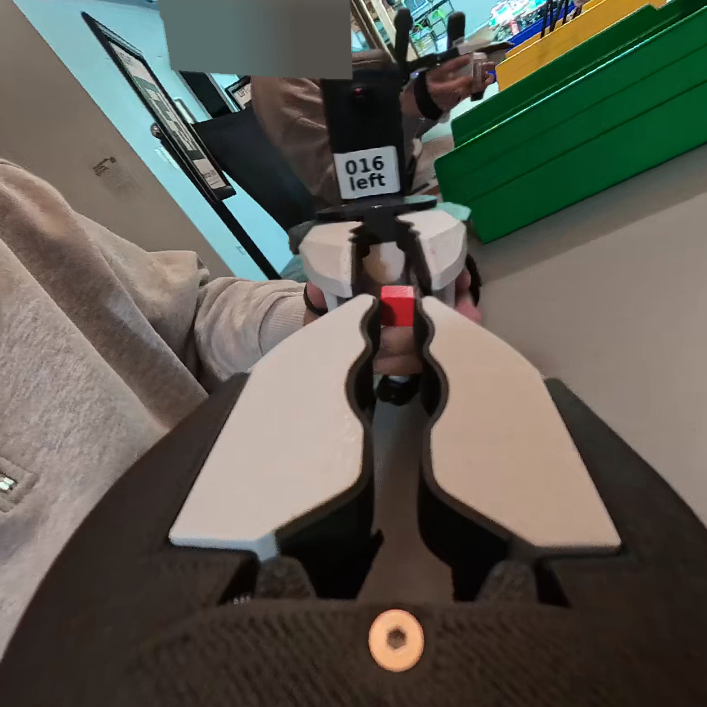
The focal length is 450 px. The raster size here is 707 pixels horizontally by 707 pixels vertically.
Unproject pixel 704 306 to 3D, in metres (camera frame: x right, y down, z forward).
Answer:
(0.188, -0.026, 0.222)

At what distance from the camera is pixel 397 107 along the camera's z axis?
0.250 metres

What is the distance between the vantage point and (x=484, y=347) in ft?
0.340

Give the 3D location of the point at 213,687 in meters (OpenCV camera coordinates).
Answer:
(-0.014, 0.034, 0.051)

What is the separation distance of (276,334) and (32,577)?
193 mm

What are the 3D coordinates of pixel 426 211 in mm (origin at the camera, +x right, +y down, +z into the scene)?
(41, -79, 238)

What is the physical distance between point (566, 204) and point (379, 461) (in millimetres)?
306

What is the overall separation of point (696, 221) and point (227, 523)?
347 mm

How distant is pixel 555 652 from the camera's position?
5.0 cm

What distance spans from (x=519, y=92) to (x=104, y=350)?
521 mm

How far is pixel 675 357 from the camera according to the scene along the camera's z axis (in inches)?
8.28

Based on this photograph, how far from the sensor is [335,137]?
26.2 centimetres

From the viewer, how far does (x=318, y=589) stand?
0.763 feet

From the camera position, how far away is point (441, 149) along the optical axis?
100.0cm

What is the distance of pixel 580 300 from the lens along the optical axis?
11.40 inches

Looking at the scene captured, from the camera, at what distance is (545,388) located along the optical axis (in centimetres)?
9.1
